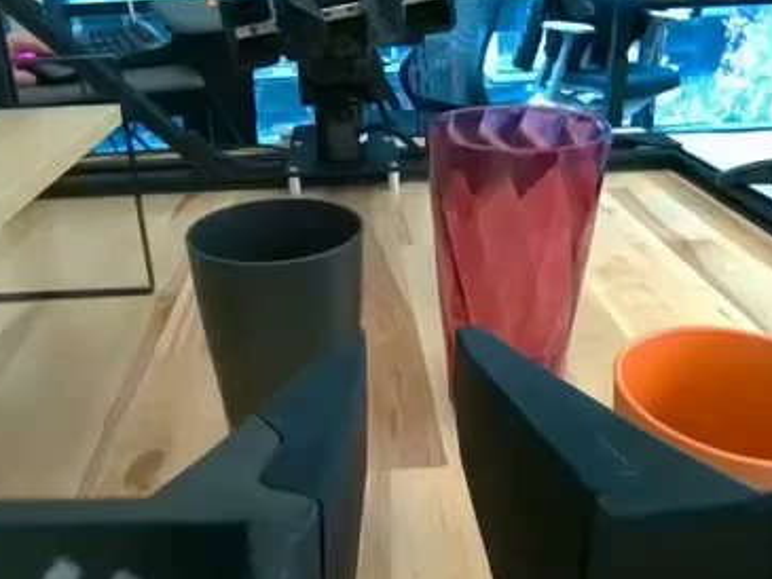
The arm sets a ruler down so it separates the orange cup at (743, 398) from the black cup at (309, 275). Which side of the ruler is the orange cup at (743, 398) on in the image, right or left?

right

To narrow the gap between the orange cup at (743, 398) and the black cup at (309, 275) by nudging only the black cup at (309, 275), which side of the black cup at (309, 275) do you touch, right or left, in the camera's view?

left

